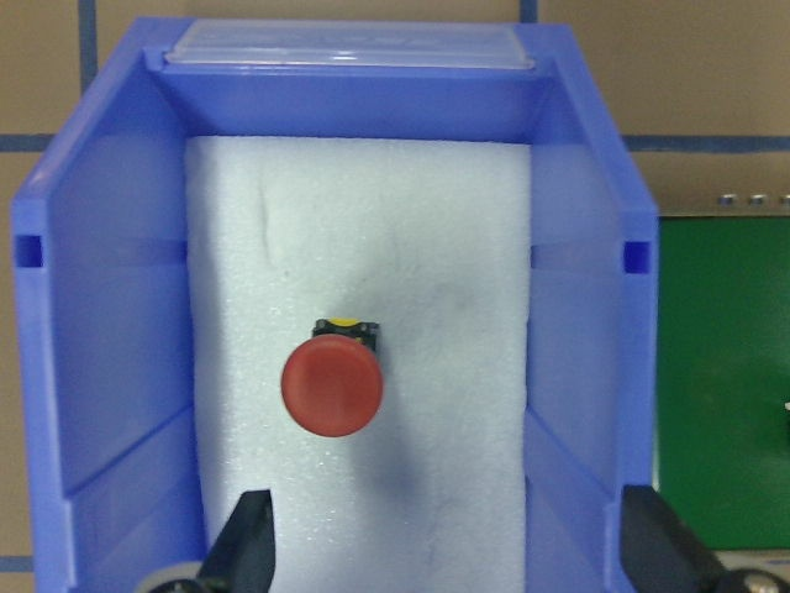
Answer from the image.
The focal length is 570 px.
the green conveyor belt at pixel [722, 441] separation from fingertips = 160 millimetres.
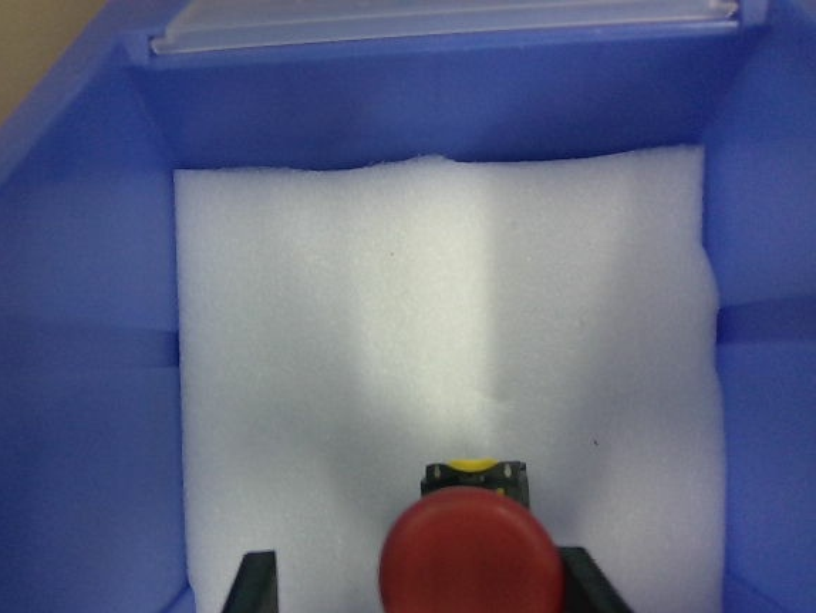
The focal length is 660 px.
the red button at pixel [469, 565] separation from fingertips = 21 millimetres.
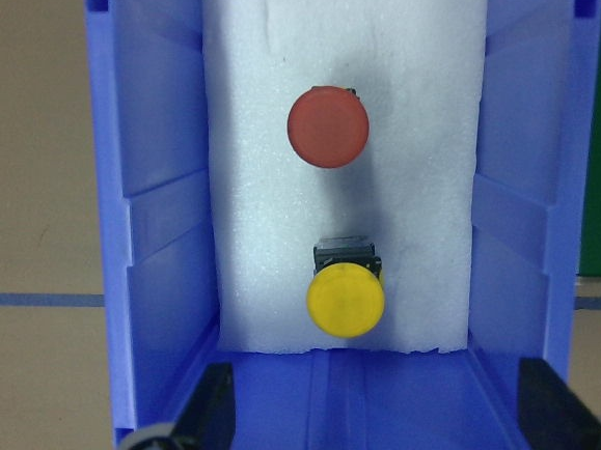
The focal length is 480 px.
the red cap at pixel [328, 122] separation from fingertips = 111 millimetres.
